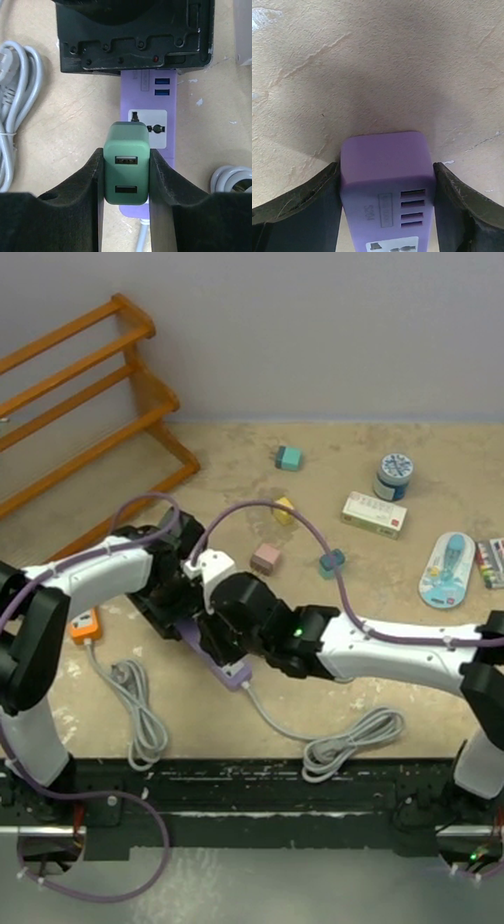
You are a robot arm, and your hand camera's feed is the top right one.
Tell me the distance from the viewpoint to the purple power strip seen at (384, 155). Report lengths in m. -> 0.127
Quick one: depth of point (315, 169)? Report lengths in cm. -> 15.5
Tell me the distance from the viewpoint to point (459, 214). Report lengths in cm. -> 7.1
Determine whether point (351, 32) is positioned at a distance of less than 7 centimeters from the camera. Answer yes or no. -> No.
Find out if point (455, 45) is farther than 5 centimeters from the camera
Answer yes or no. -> Yes.
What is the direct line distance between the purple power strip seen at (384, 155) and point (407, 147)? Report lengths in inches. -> 0.5
